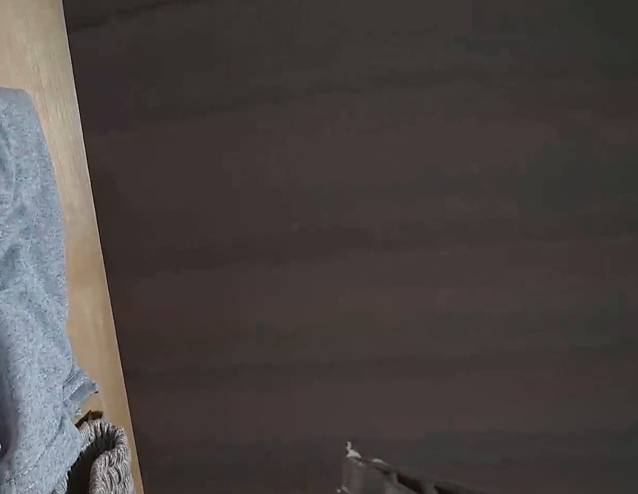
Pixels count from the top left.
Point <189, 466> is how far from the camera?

Its depth is about 0.963 meters.

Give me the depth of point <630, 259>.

Close to 0.919 meters.

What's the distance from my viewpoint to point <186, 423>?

Around 0.954 meters.

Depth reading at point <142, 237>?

Looks like 0.912 meters.

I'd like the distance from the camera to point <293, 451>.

I'd estimate 0.955 meters.

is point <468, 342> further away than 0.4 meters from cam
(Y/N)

Y.

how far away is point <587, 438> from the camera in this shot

0.951 meters.

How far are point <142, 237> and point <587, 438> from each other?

About 0.893 meters.

